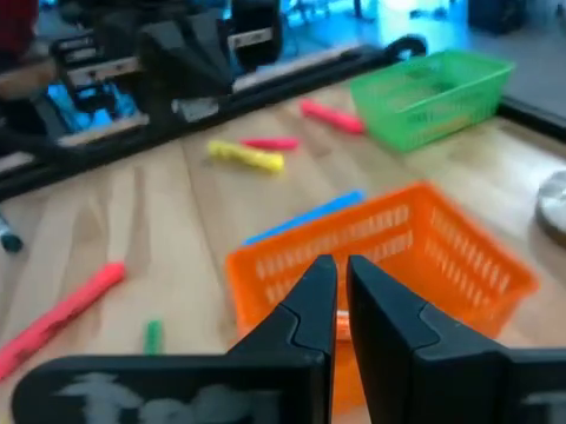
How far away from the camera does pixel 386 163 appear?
40.1cm

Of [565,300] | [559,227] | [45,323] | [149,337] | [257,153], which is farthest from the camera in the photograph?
[257,153]

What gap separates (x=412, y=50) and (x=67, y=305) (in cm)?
58.4

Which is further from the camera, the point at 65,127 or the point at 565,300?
the point at 65,127

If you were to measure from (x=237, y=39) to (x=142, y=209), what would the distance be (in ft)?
0.73

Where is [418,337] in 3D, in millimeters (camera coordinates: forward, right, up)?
(61, 22, -21)

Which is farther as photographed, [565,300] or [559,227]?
[559,227]

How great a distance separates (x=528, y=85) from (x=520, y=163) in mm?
2338

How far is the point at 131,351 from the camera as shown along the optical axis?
29.2 cm

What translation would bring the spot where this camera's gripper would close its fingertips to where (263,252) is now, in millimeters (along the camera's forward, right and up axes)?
(155, -31, -10)

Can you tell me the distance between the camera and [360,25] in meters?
4.02

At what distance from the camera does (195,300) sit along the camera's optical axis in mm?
316

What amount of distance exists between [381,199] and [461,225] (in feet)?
0.19

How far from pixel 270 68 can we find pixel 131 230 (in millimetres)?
432

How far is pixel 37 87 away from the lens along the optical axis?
4.559ft

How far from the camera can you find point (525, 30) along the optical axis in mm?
2864

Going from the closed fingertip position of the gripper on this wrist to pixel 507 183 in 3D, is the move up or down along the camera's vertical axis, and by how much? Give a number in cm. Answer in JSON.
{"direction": "up", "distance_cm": 4.4}

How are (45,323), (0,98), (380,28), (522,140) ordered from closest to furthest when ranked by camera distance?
(45,323)
(522,140)
(0,98)
(380,28)

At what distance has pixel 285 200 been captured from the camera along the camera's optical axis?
39.2cm

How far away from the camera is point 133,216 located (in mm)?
443

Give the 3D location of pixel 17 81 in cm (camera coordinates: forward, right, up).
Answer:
(136.9, -90.9, 44.7)

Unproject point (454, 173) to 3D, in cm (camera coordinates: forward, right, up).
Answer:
(35.9, 16.6, 3.7)

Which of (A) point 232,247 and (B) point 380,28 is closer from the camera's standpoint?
(A) point 232,247

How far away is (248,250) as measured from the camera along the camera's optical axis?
10.25 inches

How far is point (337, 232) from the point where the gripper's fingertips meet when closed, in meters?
0.16

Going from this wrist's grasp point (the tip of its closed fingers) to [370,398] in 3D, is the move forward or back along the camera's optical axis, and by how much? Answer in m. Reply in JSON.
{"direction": "back", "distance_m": 0.026}

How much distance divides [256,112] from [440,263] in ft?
1.35
